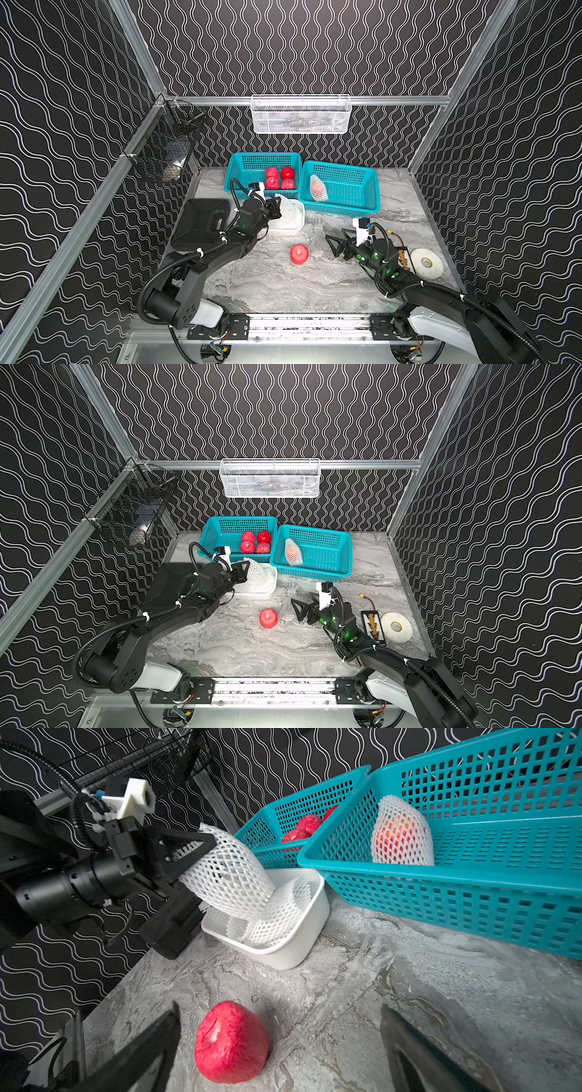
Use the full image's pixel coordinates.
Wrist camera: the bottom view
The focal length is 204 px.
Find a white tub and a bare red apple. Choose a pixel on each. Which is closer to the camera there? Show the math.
White tub: at (298, 948), depth ≈ 27.6 cm
Bare red apple: at (231, 1042), depth ≈ 19.7 cm
Depths: 19.7 < 27.6
Answer: bare red apple
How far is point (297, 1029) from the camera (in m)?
0.241
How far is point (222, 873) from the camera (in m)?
0.275
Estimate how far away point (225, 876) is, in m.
0.276
